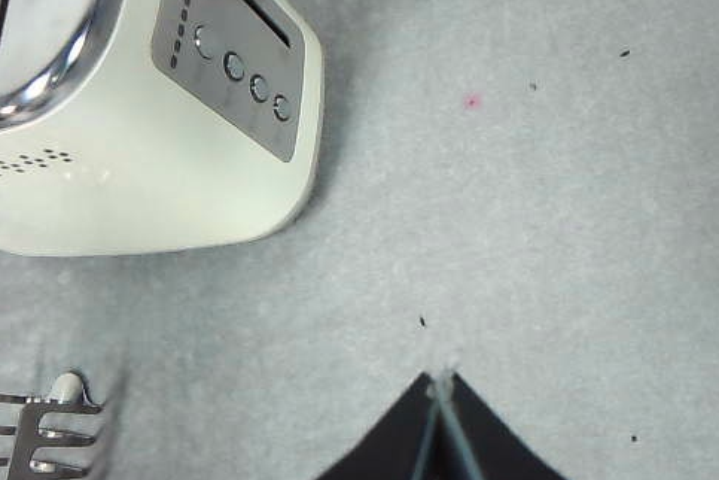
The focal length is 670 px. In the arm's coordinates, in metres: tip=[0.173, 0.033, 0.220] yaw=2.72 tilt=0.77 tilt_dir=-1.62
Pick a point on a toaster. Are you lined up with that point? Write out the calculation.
Toaster: pixel (128, 96)
Spot straight below the gripper: (593, 447)
Gap right in the image ≈ -0.154 m
Gap up in the image ≈ 0.128 m
Image right, in the arm's axes = (cos(yaw), sin(yaw)) = (cos(2.72), sin(2.72)) = (-0.912, 0.409)
Image up, in the arm's axes = (-sin(yaw), cos(yaw)) = (-0.409, -0.912)
Move = gap right * image right + gap up * image up = -0.154 * (-0.912, 0.409) + 0.128 * (-0.409, -0.912) = (0.088, -0.180) m
Goal = tip + move = (0.173, 0.033) + (0.088, -0.180) = (0.261, -0.147) m
Length of the move = sqrt(0.088^2 + (-0.180)^2) = 0.200 m
Lined up (within 0.02 m)? 0.200 >= 0.02, so no
